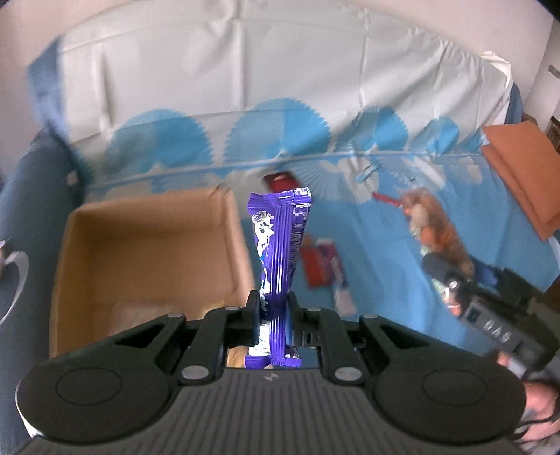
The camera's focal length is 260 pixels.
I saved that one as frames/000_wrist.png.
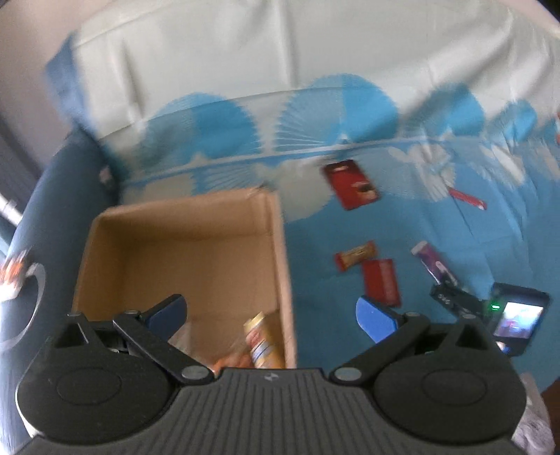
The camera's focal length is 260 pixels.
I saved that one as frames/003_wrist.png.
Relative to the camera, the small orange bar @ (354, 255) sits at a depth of 40.4 cm.
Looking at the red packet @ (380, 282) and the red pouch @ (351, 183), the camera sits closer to the red packet.
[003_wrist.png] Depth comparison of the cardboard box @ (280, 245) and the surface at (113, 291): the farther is the surface at (113, 291).
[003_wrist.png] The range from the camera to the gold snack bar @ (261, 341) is 30.6 cm.
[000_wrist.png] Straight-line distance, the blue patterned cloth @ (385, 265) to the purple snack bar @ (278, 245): 44.2 cm.
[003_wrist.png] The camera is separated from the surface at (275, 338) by 32.2 cm.
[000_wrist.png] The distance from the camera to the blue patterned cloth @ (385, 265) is 50.7 cm.
